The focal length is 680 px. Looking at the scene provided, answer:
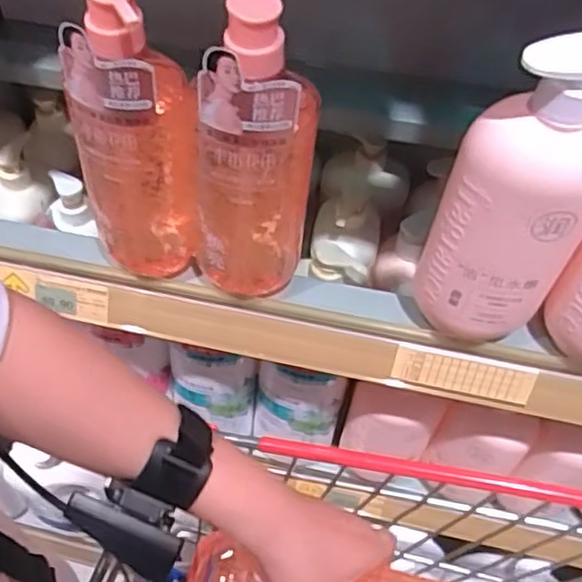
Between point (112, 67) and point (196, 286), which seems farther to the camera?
point (196, 286)

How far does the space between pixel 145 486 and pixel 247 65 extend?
10.01 inches

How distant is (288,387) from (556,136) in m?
0.36

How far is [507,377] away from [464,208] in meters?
0.17

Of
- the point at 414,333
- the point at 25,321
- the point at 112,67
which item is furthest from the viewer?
the point at 414,333

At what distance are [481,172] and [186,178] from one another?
212mm

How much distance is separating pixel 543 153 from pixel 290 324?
0.24 m

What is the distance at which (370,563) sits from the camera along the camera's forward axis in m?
0.41

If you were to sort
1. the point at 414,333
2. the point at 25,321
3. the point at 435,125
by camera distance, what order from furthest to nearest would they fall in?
the point at 435,125
the point at 414,333
the point at 25,321

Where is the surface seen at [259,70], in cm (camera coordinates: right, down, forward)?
(-2.1, -13.1, 42.2)

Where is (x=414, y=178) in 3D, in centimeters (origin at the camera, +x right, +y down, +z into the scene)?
(14.3, -13.2, 85.4)

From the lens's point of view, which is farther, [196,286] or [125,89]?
[196,286]

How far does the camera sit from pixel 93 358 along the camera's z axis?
13.11 inches

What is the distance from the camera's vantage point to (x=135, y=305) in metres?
0.59

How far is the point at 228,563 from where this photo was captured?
439 millimetres

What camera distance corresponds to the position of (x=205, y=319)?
585mm

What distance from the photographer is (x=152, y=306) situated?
0.58m

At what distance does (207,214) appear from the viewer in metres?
0.54

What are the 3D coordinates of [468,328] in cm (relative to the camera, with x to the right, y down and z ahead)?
(13.4, 3.1, 54.4)

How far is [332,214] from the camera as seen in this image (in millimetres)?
772

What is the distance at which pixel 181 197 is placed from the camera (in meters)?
0.54

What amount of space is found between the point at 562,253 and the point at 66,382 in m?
0.33
